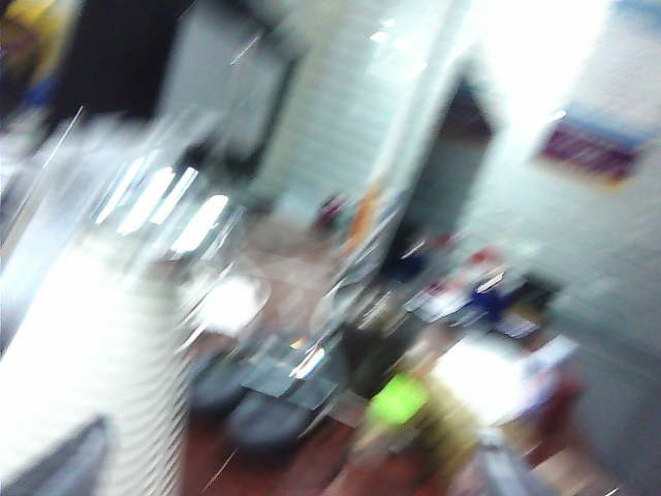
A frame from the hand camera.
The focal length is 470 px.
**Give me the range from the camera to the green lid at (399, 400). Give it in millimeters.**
591 millimetres

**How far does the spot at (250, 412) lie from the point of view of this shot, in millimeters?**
520 millimetres

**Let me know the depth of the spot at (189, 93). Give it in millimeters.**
952 millimetres

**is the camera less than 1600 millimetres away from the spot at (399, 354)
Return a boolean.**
true

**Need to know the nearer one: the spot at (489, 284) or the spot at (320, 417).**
the spot at (320, 417)

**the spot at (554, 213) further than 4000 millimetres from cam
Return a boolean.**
false

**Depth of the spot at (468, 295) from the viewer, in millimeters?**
1531 millimetres

